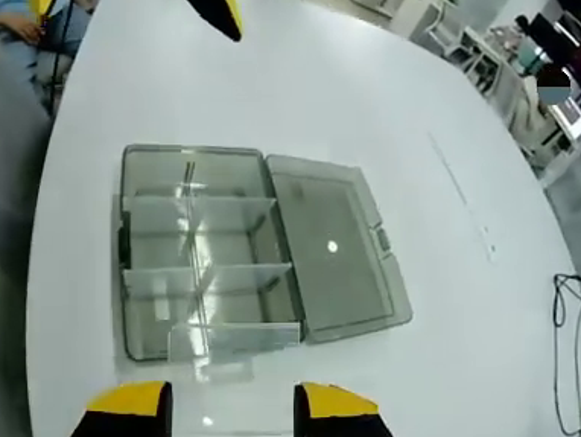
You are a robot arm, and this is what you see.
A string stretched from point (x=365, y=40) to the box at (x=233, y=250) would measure 689 mm.
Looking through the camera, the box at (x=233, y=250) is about 264 mm away.
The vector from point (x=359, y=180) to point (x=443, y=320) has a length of 185 mm.
